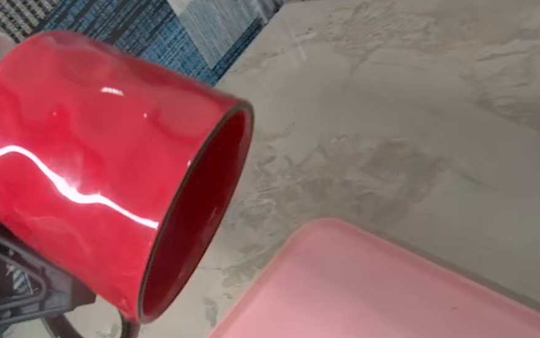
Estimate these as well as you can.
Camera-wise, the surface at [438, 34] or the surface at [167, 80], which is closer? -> The surface at [167, 80] is in front.
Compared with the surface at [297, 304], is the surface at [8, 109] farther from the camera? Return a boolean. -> False
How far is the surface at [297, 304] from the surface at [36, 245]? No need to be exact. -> Looks like 26cm.
